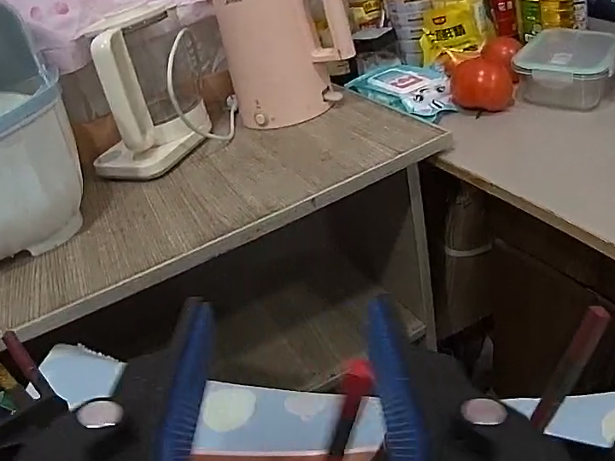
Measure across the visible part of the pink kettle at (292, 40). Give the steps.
True size ≈ 18.0 cm
Edge pixels: (227, 58), (350, 26)
Size in pixels = √((350 − 227)² + (58 − 26)²) = 127 px
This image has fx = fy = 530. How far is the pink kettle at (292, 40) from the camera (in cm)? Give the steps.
Distance = focal length × true size ÷ size in pixels = 530 × 18.0 ÷ 127 = 75.1 cm
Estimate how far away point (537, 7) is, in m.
0.79
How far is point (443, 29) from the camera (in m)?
0.80
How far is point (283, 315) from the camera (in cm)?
93.0
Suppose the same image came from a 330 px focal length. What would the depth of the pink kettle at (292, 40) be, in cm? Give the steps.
Distance = focal length × true size ÷ size in pixels = 330 × 18.0 ÷ 127 = 46.8 cm
